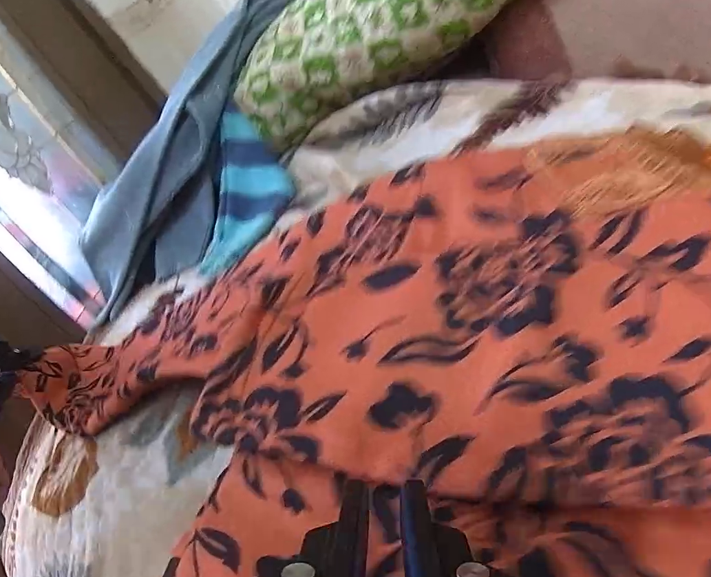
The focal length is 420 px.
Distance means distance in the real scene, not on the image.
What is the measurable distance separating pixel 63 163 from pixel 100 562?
101.1cm

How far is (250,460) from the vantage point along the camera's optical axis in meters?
0.18

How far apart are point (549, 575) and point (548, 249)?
14.4 centimetres

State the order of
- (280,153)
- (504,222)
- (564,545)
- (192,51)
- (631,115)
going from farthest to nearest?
1. (192,51)
2. (280,153)
3. (631,115)
4. (504,222)
5. (564,545)

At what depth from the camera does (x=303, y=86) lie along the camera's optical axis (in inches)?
19.64

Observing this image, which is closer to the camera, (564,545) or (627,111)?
(564,545)

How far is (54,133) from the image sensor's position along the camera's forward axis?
2.709ft

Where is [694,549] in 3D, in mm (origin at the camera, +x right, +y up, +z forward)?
(94, -66, 71)

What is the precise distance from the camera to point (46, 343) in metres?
0.80

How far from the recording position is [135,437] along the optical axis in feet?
0.88

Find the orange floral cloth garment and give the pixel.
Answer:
[579,362]

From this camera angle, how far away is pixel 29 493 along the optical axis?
0.32 meters

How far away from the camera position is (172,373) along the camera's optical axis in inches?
10.95

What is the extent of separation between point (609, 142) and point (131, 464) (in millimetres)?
378

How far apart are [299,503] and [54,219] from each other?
1028 millimetres

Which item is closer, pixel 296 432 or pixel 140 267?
pixel 296 432

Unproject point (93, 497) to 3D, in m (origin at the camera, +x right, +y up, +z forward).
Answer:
(-0.200, -0.143, 0.243)

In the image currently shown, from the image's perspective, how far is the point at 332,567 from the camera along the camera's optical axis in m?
0.07
